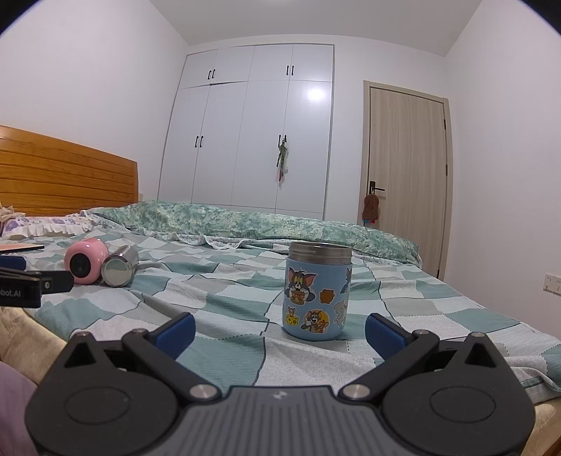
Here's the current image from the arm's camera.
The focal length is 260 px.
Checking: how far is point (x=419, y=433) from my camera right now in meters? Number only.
0.04
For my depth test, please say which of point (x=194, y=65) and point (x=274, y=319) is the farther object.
point (x=194, y=65)
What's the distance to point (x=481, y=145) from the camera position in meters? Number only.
1.50
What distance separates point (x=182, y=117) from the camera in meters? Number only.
2.35
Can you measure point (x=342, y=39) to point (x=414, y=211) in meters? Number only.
1.96
